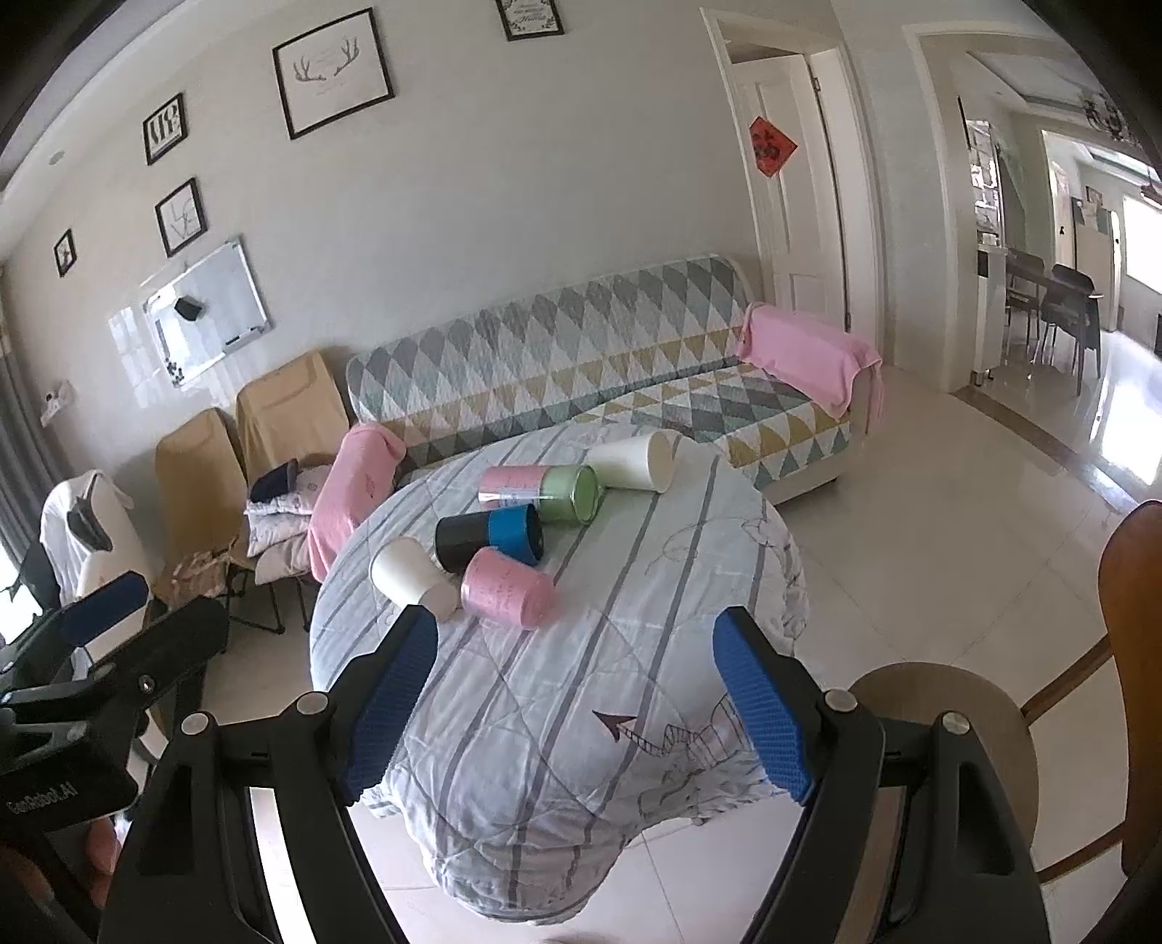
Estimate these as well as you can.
Is the pink cup near 507,587 more than 4.5cm in width?
a: Yes
b: No
a

From end to end, how long is the pink cup near 507,587?
a: 9.5cm
b: 5.0cm
a

Say which is more distant from the camera: the black-and-blue cup near 491,536 or the pink cup near 507,587.
a: the pink cup
b: the black-and-blue cup
b

Which one is more in the foreground, the round table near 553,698 or the round stool?
a: the round table
b: the round stool
a

Is the white cup near 411,582 nearer to the camera than the pink-and-green cup near 542,491, or the other way round?
a: the white cup
b: the pink-and-green cup
a

